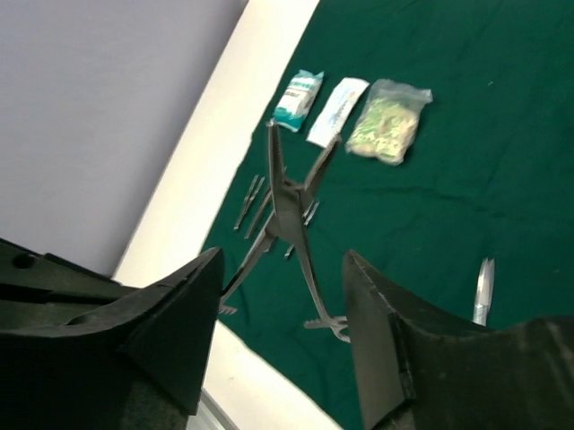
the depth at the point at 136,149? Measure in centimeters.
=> Around 75.7 cm.
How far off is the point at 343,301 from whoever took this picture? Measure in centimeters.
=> It's 44.8 cm away.
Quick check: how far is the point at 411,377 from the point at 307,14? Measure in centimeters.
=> Somewhere around 70.4 cm.
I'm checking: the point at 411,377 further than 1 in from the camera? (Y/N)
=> Y
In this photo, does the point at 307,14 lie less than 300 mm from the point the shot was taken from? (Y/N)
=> N
